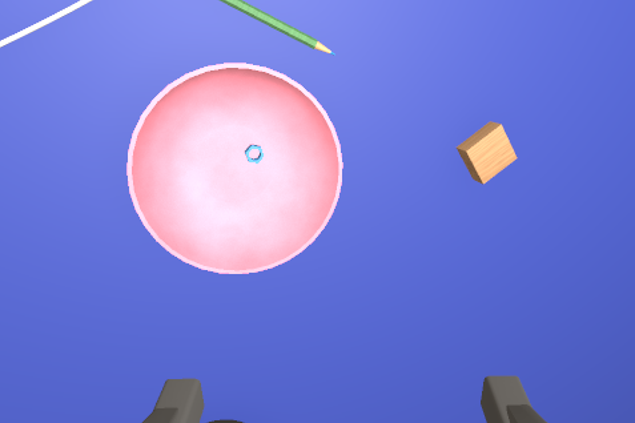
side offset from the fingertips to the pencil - 0.057m to the left.
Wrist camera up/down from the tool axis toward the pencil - Up.
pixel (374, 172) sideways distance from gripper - 0.030m to the right.
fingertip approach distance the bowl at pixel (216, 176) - 0.310m.
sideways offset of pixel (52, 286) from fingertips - 0.221m to the left.
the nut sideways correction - 0.065m to the left.
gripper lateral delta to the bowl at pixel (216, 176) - 0.095m to the left.
